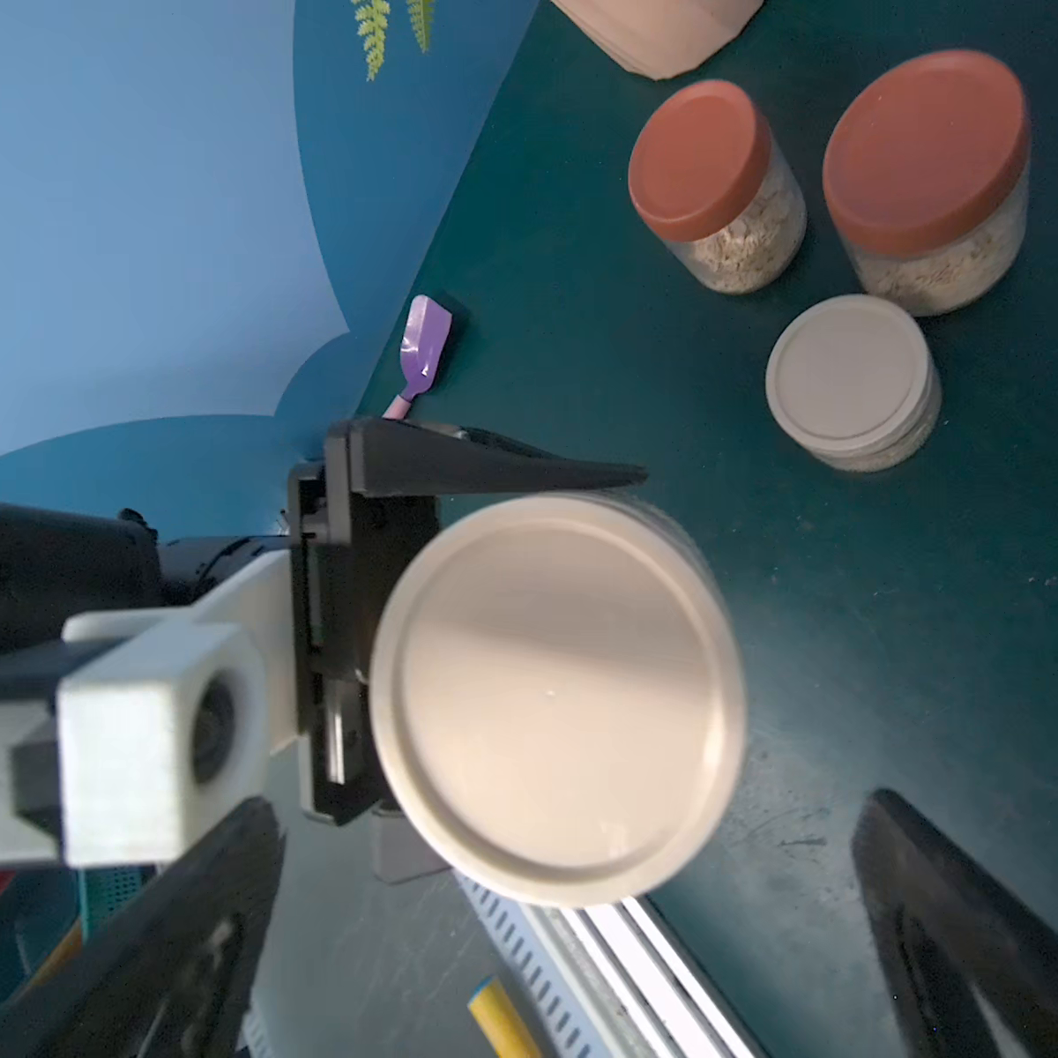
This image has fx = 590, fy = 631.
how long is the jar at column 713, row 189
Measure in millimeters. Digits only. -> 124
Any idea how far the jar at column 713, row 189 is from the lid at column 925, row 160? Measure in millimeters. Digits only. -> 102
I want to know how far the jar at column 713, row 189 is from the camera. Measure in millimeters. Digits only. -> 330
